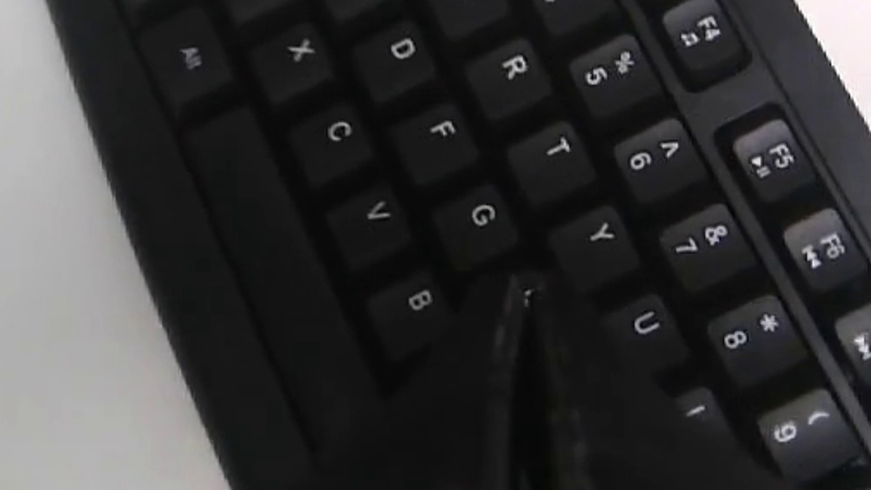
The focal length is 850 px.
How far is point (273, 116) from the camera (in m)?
0.176
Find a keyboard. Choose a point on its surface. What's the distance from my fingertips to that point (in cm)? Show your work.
Where the fingertips would meet: pixel (523, 380), depth ≈ 12.0 cm
Keyboard: pixel (416, 28), depth ≈ 17.3 cm
Forward = object depth - fingertip depth = 17.3 - 12.0 = 5.3 cm
Right of the fingertips ≈ -2.1 cm
Down from the fingertips ≈ -5.7 cm
Total distance = √(forward² + right² + down²) = √(5.3² + (-2.1)² + (-5.7)²) = 8.1 cm
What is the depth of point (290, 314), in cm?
17.0
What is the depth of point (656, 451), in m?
0.071
